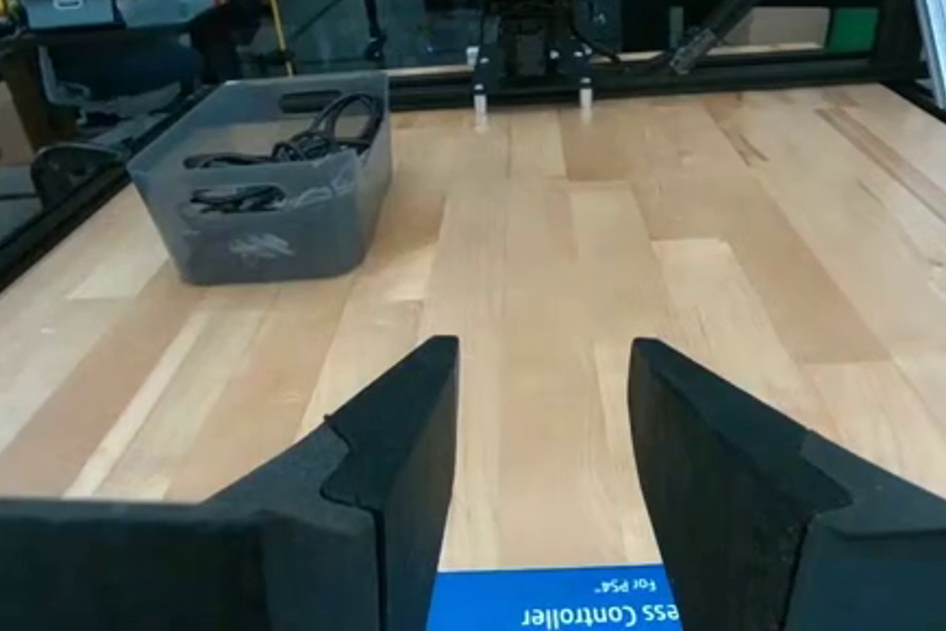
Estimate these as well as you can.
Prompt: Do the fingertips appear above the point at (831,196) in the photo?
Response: No.

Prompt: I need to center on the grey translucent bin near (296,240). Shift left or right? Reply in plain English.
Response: Relative to my fingers, the grey translucent bin near (296,240) is on my left.

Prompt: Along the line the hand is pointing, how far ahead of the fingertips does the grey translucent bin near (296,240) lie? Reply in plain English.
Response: The approach-axis offset between the TCP and the grey translucent bin near (296,240) is 329 mm.

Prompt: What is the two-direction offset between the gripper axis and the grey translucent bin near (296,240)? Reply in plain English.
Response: Aligning the claw with the grey translucent bin near (296,240) in the gripper frame takes 129 mm to the left and 95 mm down.

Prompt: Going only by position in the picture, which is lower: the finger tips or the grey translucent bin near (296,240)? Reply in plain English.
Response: In the picture, the finger tips appear lower than the grey translucent bin near (296,240).

